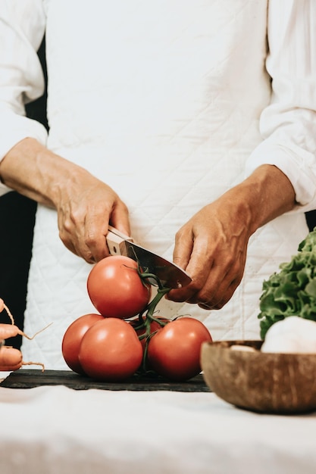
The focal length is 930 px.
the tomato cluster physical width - 0.150 meters
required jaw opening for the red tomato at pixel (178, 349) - 0.072 meters
